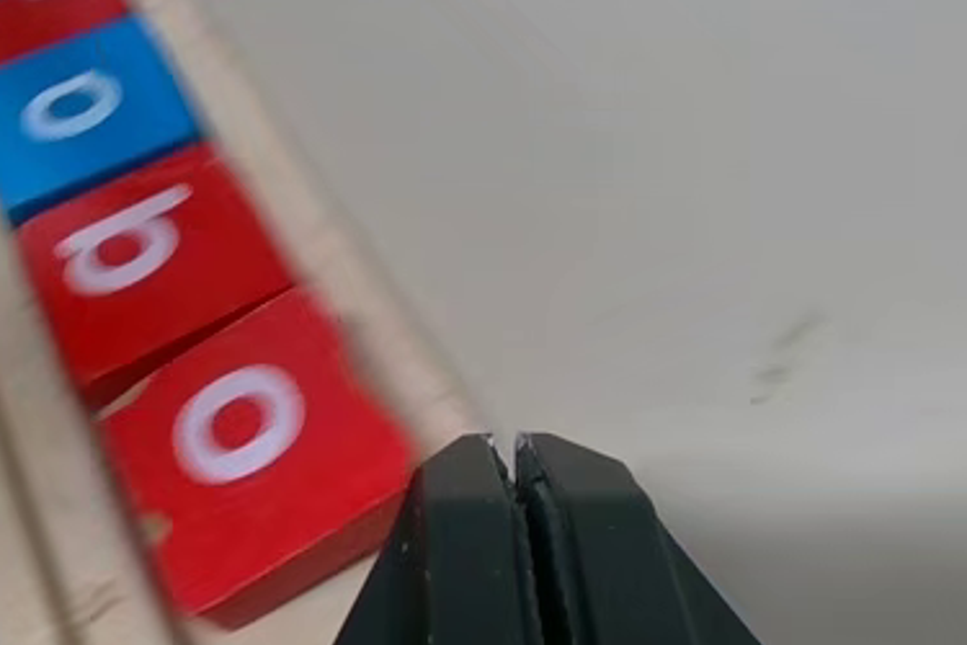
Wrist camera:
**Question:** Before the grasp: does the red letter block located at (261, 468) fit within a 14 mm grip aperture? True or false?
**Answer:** False.

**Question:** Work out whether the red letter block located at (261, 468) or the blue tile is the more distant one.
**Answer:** The blue tile is the more distant one.

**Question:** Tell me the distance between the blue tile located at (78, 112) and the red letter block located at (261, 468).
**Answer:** It comes to 69 mm.

